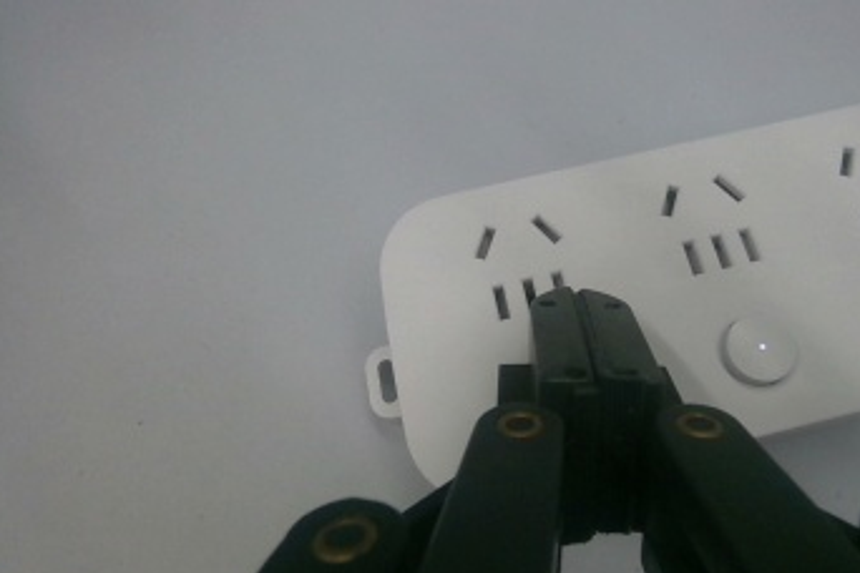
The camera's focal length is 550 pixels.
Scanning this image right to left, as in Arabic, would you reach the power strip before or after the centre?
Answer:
before
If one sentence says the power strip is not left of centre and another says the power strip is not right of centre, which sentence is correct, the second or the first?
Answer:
the first
